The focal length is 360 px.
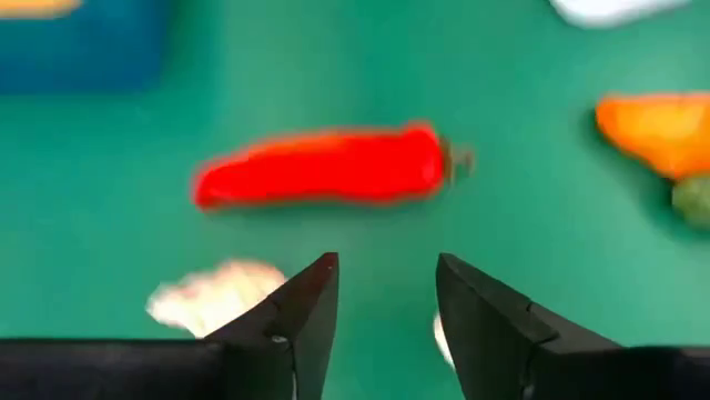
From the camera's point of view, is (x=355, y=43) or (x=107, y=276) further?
(x=355, y=43)

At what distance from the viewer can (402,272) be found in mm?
180

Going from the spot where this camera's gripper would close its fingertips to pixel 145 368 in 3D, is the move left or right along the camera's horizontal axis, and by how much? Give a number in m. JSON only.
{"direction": "left", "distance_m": 0.031}

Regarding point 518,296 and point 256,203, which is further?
point 256,203

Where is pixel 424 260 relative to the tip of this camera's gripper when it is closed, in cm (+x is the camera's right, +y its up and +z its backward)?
(2.3, -1.0, -7.2)

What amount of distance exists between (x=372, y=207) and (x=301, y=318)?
129 millimetres

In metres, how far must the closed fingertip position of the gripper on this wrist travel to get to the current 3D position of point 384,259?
0.073

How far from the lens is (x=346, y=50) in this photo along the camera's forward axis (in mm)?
222

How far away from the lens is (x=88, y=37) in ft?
0.577

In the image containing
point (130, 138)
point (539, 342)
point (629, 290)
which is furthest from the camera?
point (130, 138)

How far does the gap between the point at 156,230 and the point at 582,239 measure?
0.222m

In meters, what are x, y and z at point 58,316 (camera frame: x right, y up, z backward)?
(-0.150, -0.056, -0.178)

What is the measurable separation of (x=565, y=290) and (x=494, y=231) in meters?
0.043

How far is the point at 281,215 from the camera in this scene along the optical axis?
190 millimetres

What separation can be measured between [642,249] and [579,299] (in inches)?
1.72

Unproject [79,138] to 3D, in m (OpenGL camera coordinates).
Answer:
(-0.164, 0.038, -0.208)

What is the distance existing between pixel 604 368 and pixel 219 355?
0.045m

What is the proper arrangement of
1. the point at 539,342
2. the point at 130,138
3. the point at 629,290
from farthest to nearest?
the point at 130,138, the point at 629,290, the point at 539,342

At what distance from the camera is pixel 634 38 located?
0.219m

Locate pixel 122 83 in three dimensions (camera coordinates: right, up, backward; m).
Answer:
(-0.141, 0.071, -0.213)

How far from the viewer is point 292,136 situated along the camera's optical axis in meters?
0.204

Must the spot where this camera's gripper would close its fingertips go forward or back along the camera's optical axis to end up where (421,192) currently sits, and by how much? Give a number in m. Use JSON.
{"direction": "forward", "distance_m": 0.063}

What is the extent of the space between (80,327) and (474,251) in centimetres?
20.0

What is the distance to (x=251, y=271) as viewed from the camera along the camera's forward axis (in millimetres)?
151

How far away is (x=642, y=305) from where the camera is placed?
0.564 feet

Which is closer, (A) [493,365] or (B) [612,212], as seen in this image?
(A) [493,365]

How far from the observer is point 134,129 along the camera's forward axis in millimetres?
209
